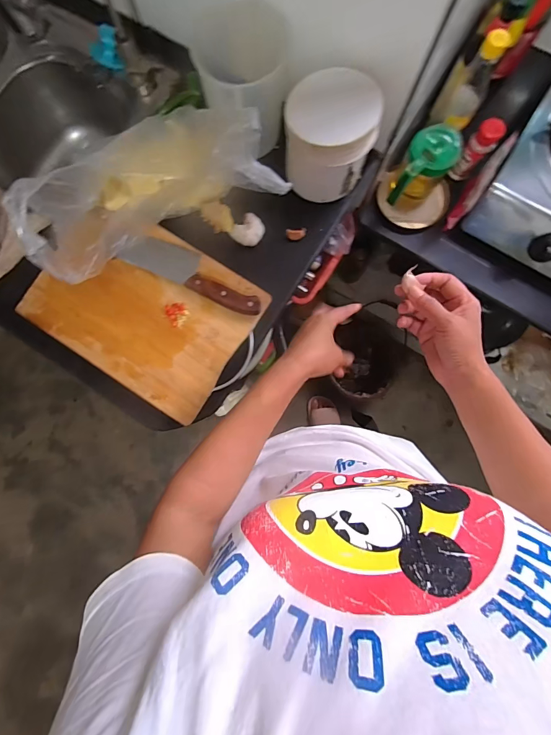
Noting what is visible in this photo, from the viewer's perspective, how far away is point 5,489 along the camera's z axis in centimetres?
133.6

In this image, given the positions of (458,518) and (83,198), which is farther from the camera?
(83,198)

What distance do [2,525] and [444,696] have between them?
1.715m

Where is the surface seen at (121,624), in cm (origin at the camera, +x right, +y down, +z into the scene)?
(-10.5, 17.2, 24.0)

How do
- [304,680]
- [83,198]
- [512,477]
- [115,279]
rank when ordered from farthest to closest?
[115,279] > [83,198] > [512,477] > [304,680]

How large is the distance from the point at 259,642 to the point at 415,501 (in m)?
0.128

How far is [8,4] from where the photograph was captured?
0.550 metres

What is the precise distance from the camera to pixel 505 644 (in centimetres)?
17.4

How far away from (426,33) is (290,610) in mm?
583

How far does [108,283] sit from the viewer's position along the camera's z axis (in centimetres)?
55.0

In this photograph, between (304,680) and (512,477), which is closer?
(304,680)

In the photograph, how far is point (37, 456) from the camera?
1.336 m

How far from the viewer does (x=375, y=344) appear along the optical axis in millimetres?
1366

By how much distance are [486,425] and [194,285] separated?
1.376 feet

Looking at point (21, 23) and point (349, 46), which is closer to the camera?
point (349, 46)

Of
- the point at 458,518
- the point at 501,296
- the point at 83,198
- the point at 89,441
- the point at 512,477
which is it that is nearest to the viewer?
the point at 458,518

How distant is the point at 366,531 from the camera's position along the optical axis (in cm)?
23.2

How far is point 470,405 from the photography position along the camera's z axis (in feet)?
1.324

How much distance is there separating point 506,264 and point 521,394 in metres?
0.610

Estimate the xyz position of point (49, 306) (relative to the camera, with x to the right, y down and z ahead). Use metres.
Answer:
(-0.370, -0.100, 0.559)

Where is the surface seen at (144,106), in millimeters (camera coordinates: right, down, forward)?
(-239, -473, 618)

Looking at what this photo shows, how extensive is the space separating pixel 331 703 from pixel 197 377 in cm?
43.1

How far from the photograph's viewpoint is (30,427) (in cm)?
134.5
